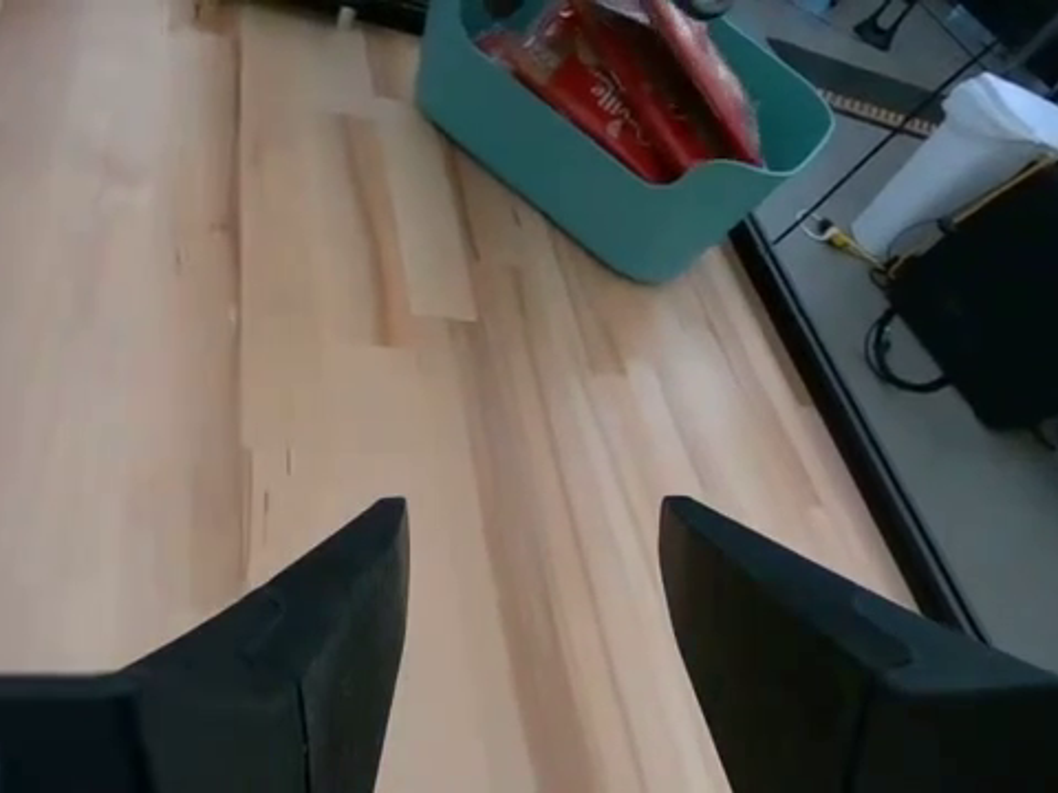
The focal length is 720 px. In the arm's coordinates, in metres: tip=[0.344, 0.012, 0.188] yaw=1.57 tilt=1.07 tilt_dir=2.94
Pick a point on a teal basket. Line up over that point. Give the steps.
Teal basket: at (644, 223)
Where the gripper would land: (310, 778)
Error right in the picture ≈ 0.154 m
Error up in the picture ≈ 0.319 m
Picture right, in the arm's axes = (cos(yaw), sin(yaw)) = (cos(1.57), sin(1.57)) = (0.001, 1.000)
Picture up, in the arm's axes = (-sin(yaw), cos(yaw)) = (-1.000, 0.001)
Move = error right × picture right + error up × picture up = 0.154 × (0.001, 1.000) + 0.319 × (-1.000, 0.001) = (-0.319, 0.154) m
New position = tip + move = (0.344, 0.012) + (-0.319, 0.154) = (0.025, 0.166) m
Length of the move = √((-0.319)² + 0.154²) = 0.354 m
Lined up already (within 0.02 m)? 0.354 ≥ 0.02, so no
